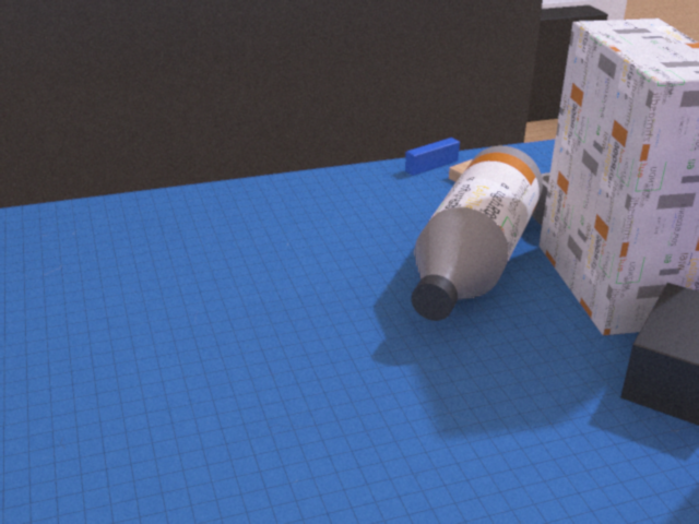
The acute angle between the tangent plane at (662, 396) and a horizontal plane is 90 deg.
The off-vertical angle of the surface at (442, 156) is 0 deg.
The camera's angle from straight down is 59 deg.
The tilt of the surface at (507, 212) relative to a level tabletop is 47 deg.
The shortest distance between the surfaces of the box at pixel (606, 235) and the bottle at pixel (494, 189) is 0.010 metres.
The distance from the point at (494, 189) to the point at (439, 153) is 0.187 metres.
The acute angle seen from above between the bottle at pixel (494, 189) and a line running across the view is 68 deg.
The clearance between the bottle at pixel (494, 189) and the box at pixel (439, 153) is 0.079 metres.
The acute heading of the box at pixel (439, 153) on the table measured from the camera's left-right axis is 37 deg.
